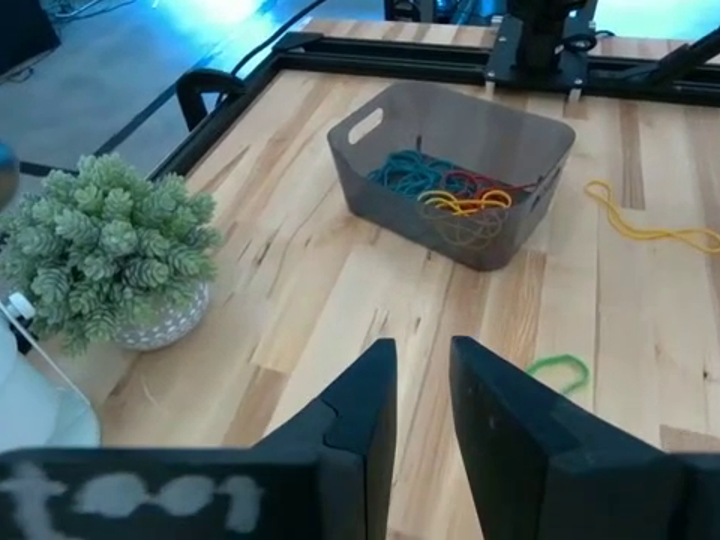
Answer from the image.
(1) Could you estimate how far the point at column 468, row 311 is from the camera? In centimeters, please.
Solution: It's roughly 39.8 centimetres from the lens.
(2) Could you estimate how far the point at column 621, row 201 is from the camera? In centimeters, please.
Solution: It's roughly 47.0 centimetres from the lens.
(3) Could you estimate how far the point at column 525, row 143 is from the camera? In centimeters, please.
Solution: It's roughly 46.1 centimetres from the lens.
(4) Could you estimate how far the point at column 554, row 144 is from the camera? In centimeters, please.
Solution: It's roughly 43.9 centimetres from the lens.
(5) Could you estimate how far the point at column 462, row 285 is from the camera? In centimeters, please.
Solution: It's roughly 41.8 centimetres from the lens.
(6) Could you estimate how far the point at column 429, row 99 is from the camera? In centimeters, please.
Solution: It's roughly 50.6 centimetres from the lens.
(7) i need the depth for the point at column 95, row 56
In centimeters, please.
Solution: Its depth is about 282.8 centimetres.
